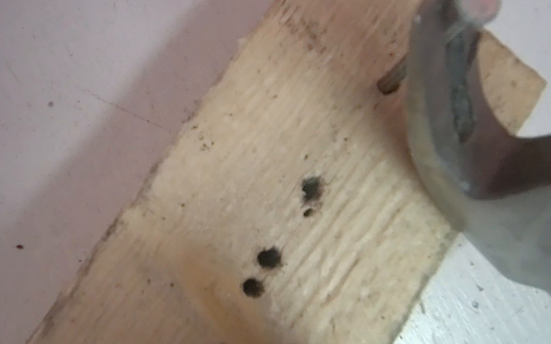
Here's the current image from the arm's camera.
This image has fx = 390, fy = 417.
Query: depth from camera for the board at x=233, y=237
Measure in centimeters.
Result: 9.9
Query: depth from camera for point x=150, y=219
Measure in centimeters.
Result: 9.6
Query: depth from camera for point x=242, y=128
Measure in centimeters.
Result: 10.5
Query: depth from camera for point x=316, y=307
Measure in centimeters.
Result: 10.3
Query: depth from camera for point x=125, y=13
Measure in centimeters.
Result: 14.0
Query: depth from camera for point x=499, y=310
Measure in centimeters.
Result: 15.8
